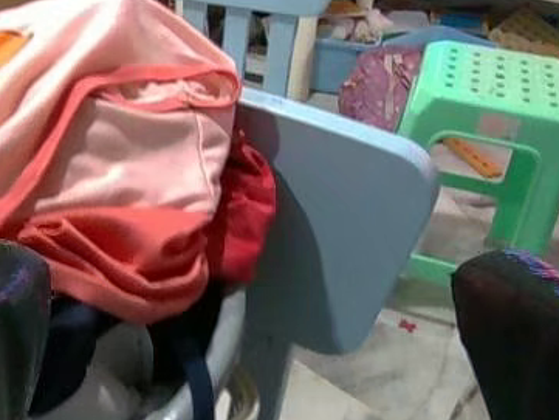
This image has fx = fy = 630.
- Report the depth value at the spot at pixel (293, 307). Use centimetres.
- Approx. 50 centimetres.
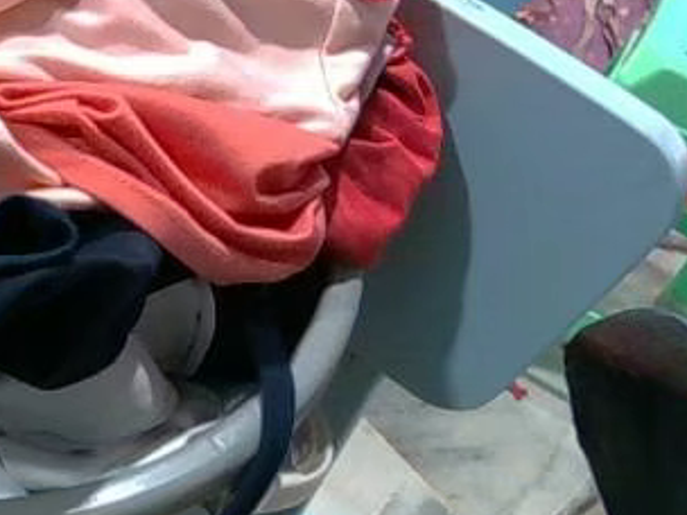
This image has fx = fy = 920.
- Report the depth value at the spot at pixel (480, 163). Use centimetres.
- Approx. 45 centimetres.
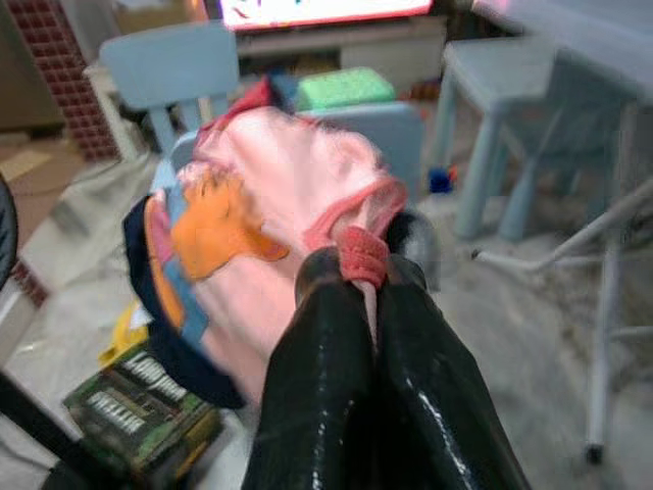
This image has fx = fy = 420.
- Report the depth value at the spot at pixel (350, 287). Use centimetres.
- Approx. 7 centimetres.
